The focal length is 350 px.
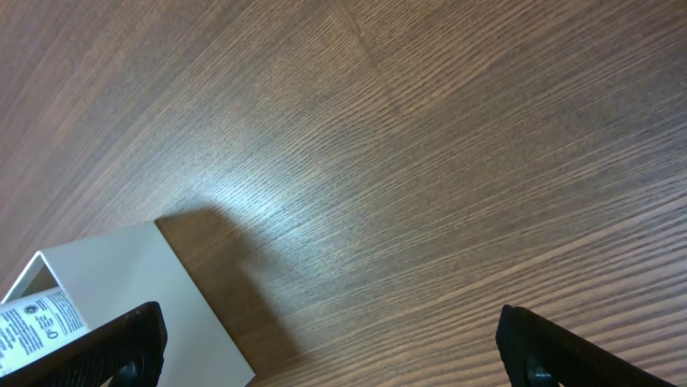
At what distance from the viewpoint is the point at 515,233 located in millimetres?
227

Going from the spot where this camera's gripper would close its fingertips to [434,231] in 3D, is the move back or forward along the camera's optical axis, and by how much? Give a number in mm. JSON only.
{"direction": "forward", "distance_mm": 152}

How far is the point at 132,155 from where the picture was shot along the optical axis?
35.1 cm

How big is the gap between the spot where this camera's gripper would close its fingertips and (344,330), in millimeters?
209

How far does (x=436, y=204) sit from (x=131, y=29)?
1.055ft

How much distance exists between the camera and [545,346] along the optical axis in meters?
0.075

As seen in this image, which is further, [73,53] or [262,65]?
[73,53]

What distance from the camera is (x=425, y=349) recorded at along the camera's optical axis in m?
0.264

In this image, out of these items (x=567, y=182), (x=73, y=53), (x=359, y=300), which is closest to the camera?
(x=567, y=182)

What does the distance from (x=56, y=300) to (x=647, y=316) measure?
415 mm

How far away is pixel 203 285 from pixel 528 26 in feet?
1.115

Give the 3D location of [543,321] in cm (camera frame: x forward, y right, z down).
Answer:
(8.0, 4.7, 3.0)

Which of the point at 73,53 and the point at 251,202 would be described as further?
the point at 73,53

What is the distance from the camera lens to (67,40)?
36.2 centimetres

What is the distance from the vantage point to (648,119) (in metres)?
0.192

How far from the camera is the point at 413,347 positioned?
0.876 ft

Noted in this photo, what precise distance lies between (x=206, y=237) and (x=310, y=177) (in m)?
0.127

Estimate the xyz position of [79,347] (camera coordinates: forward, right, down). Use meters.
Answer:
(0.066, -0.050, 0.030)

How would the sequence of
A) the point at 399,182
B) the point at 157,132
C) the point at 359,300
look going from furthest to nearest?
the point at 157,132 > the point at 359,300 > the point at 399,182

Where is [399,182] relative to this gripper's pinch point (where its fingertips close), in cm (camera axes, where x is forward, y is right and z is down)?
(15.6, 4.3, -4.2)

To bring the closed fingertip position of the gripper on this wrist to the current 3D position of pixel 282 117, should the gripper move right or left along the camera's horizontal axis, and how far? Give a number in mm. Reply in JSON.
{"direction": "left", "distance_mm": 46}

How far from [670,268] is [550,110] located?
0.371 ft

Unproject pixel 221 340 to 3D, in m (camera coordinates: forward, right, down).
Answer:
(0.328, -0.112, 0.140)

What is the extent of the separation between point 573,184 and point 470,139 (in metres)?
0.066

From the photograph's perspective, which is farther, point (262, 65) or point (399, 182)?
point (262, 65)

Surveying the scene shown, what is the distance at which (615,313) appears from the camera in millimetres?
212

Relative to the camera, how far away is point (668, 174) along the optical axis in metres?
0.192
